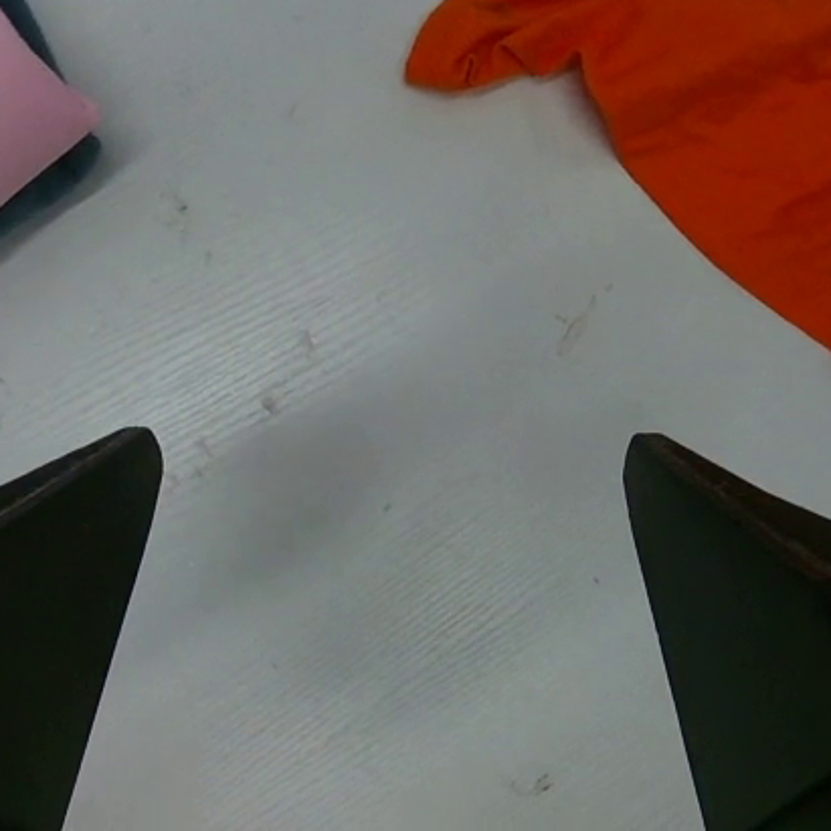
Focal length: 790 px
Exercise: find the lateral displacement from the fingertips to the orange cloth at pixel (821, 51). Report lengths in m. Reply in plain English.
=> 0.182 m right or so.
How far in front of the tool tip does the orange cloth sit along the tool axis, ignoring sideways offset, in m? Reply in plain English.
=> Around 0.244 m to go.
